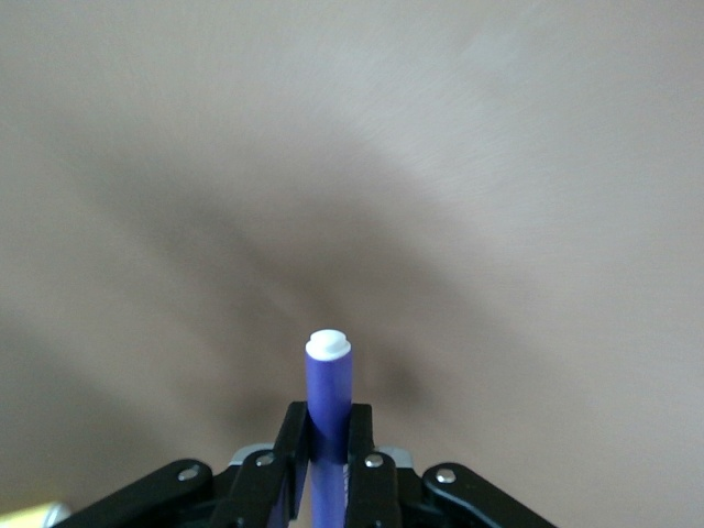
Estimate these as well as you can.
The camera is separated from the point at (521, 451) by 8in.
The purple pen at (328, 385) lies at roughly 5in from the camera.
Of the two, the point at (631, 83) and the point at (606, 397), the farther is the point at (606, 397).
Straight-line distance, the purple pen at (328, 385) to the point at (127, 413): 5in.
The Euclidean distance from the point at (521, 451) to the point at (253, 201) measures 7in.
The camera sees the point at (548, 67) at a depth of 6in.
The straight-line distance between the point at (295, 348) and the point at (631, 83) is 7in.
